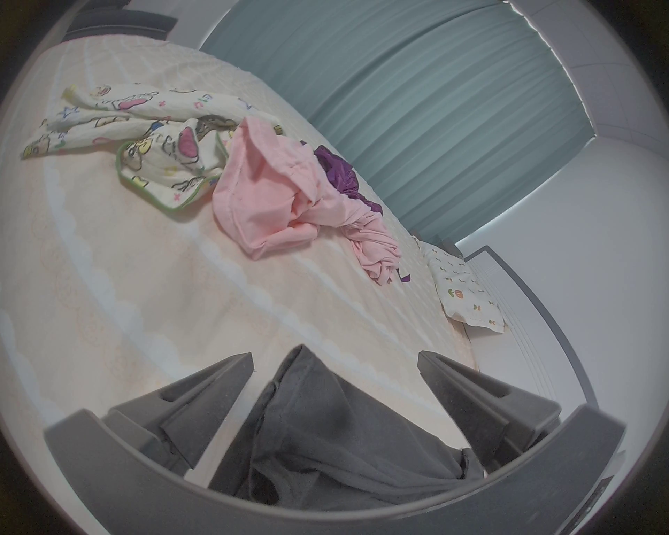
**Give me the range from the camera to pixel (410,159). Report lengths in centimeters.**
121.7 centimeters, roughly.

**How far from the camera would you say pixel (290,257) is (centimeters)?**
I'd say 19.5 centimeters.

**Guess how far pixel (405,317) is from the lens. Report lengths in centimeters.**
Somewhere near 34.7 centimeters.

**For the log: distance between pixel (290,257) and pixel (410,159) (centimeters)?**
Roughly 146.7 centimeters in a straight line.

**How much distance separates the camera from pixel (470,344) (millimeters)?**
It's roughly 747 millimeters from the lens.

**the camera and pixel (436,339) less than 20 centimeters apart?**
nope

